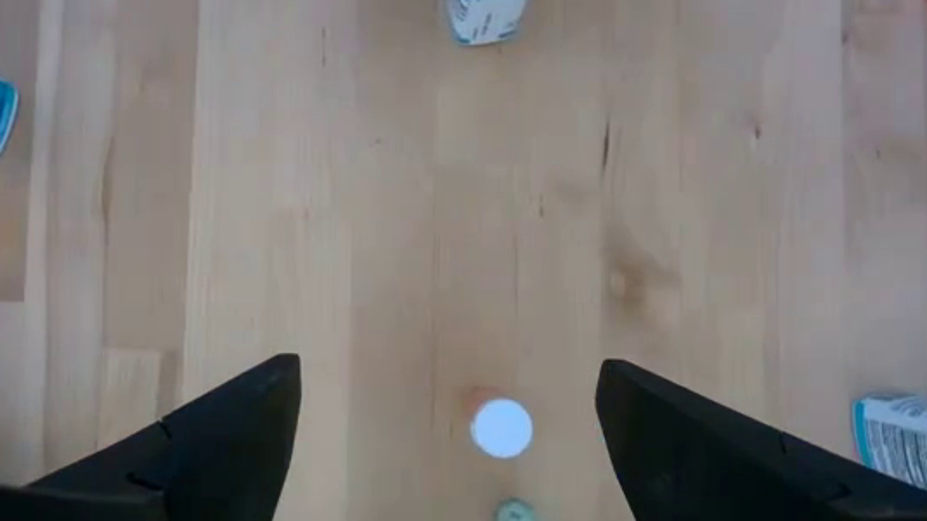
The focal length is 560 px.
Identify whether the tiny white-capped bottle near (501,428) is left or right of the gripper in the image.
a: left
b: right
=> b
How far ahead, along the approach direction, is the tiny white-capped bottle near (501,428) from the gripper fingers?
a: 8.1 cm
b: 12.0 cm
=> b
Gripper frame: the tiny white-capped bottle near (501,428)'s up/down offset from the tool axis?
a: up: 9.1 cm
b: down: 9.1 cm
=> b
